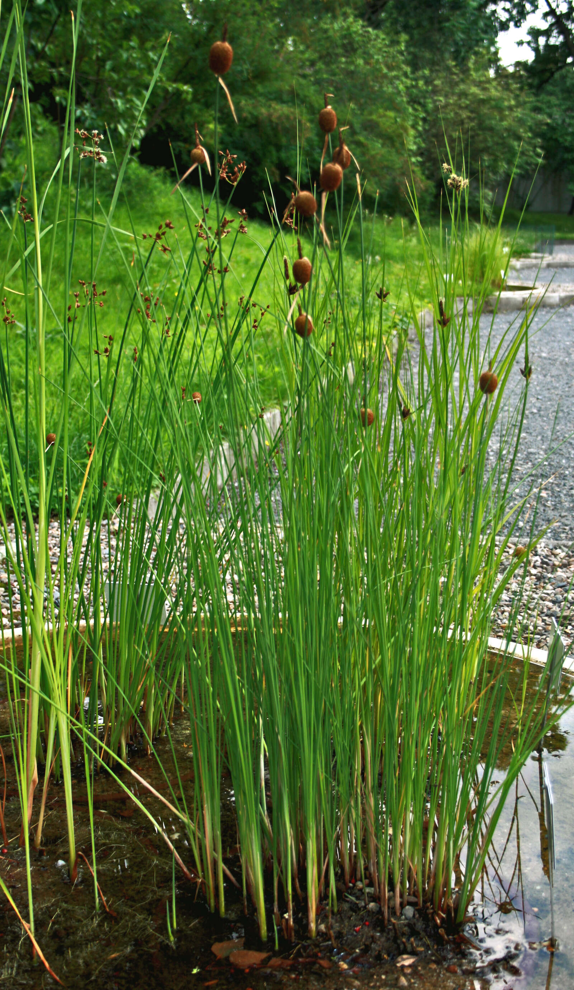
Query: camera to the white marker stake distance pls
Result: It's 1.075 m away.
Query: What's the camera's distance to the brown dry stalk at (98,886)?
Result: It's roughly 0.979 m from the lens.
Query: Straight-line distance, the brown dry stalk at (98,886) to the white marker stake at (554,665)?
Result: Roughly 0.478 m in a straight line.
